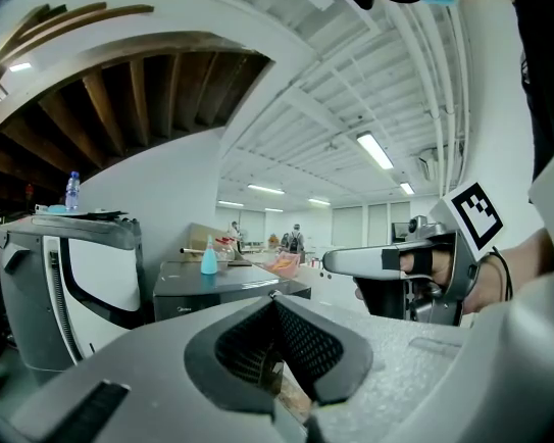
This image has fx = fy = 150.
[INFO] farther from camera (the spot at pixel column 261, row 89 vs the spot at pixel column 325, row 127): spot at pixel column 325, row 127
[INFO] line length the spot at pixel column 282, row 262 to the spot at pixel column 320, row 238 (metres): 2.2
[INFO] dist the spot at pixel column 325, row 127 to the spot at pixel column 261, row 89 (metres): 1.0
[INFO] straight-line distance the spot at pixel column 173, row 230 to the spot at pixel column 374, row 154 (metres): 2.9
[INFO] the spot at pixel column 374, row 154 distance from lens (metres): 2.0
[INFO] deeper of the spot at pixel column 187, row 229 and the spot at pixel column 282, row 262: spot at pixel column 282, row 262
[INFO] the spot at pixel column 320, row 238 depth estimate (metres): 5.4
